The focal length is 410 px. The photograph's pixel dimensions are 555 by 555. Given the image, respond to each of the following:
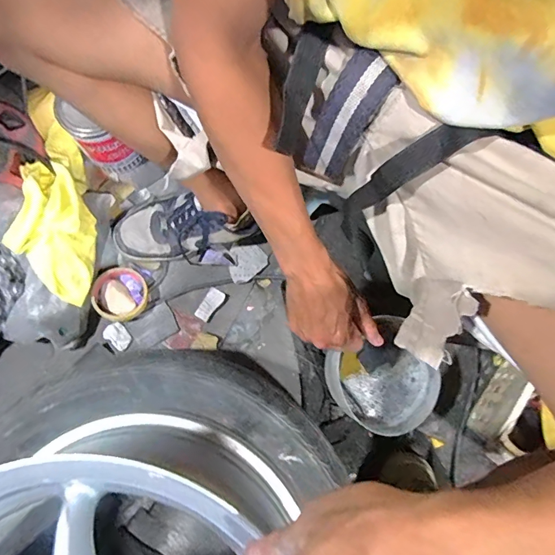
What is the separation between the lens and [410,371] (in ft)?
2.082

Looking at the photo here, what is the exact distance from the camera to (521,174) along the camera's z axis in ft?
1.003

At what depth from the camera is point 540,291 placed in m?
0.315

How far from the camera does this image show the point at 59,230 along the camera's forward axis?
0.598 meters

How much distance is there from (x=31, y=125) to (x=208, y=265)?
36.1 centimetres

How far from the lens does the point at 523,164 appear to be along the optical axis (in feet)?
0.996

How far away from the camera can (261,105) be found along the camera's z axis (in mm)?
344

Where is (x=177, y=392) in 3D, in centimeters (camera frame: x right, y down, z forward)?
(-12.1, 13.7, 49.6)

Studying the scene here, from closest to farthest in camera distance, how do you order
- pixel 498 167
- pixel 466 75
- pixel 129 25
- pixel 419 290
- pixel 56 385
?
pixel 466 75, pixel 498 167, pixel 129 25, pixel 419 290, pixel 56 385

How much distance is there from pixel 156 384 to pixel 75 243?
0.871 ft

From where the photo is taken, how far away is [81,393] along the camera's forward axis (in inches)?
19.11

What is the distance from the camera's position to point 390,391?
0.637m

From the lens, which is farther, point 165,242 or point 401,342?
point 165,242

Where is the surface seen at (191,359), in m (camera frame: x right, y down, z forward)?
(-0.112, 0.105, 0.529)

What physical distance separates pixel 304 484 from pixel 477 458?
331 mm

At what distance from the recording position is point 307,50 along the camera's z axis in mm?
316

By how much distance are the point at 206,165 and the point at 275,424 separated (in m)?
0.311

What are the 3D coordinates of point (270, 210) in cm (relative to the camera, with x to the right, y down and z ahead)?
(-0.7, -6.6, 40.4)

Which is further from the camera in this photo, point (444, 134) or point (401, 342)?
point (401, 342)

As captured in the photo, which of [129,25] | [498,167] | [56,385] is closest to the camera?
[498,167]

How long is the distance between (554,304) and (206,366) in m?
0.373

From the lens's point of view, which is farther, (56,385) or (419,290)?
(56,385)

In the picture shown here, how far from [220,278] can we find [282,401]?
245mm
